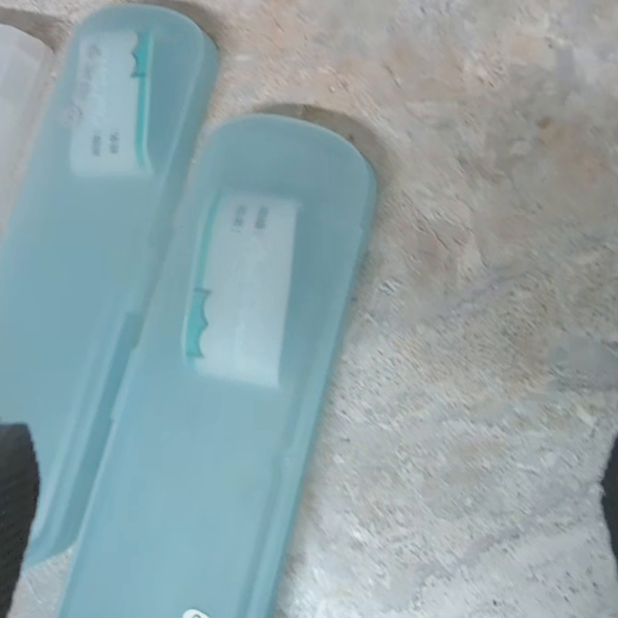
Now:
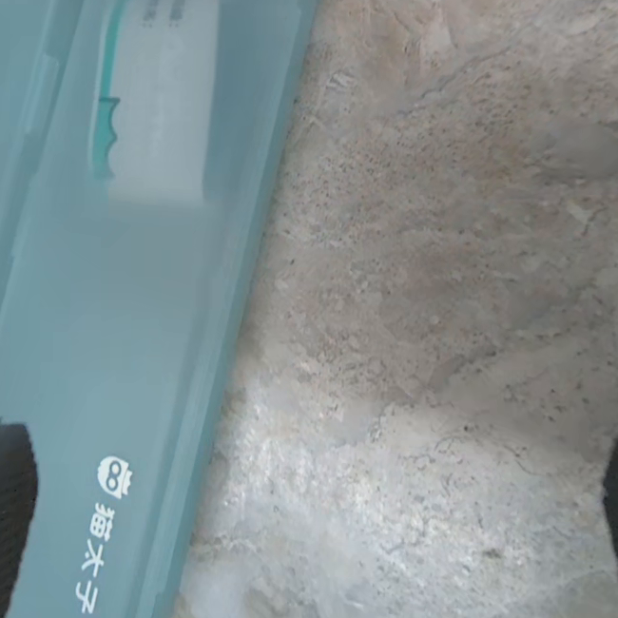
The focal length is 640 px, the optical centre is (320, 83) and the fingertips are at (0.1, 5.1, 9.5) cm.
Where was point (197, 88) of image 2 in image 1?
[275, 287]
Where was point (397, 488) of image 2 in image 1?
out of view
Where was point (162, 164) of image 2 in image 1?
[245, 350]
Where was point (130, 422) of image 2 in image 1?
[208, 577]
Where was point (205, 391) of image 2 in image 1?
[276, 552]
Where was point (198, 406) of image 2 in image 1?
[269, 566]
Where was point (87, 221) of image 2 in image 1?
[180, 394]
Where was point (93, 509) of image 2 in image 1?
out of view
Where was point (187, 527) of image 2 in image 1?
out of view
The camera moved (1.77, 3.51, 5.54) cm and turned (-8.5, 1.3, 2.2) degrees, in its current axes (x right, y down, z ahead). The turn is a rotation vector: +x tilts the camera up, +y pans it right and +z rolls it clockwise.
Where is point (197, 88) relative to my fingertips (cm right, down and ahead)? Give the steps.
Same point in image 1: (275, 287)
Lens distortion: small, but non-square pixels can throw off triangulation
Depth by eye: about 19.8 cm
Right of the camera = (x - centre x) * depth / focal length = (197 - 320) * 19.8 / 640 = -3.8 cm
Down from the camera = (y - centre y) * depth / focal length = (88 - 83) * 19.8 / 640 = 0.2 cm
Offset = (right, down, depth) - fingertips = (-3.8, 0.2, 19.8) - (0.1, 5.1, 9.5) = (-3.9, -4.9, 10.3) cm
Between the fingers? no
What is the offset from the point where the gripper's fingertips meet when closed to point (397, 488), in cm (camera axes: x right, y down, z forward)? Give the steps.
Same point in image 1: out of view, so can't triangulate
Depth by eye: about 17.4 cm
Right of the camera: about 2.1 cm
Down from the camera: about 10.2 cm
Offset = (right, down, depth) - fingertips = (2.1, 10.2, 17.4) - (0.1, 5.1, 9.5) = (2.0, 5.1, 7.9) cm
Between the fingers? no
